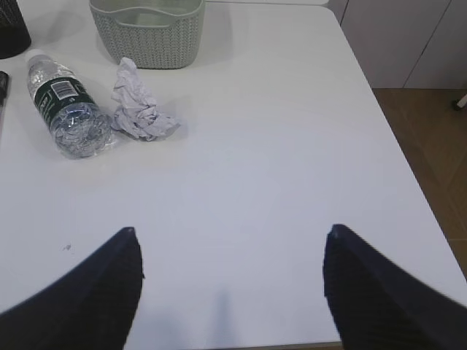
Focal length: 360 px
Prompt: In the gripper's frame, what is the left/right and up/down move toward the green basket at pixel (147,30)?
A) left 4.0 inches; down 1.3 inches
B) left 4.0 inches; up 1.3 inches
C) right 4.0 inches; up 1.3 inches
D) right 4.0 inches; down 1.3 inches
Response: B

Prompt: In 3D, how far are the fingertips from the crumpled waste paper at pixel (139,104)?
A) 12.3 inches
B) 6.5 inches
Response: A

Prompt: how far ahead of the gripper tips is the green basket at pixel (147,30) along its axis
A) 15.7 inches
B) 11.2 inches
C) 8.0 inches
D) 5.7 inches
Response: A

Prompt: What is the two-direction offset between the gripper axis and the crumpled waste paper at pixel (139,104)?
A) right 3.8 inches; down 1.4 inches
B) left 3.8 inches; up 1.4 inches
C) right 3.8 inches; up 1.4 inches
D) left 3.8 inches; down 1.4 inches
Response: D

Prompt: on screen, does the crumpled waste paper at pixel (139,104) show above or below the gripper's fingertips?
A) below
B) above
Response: B

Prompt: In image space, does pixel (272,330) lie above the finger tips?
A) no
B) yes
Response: A

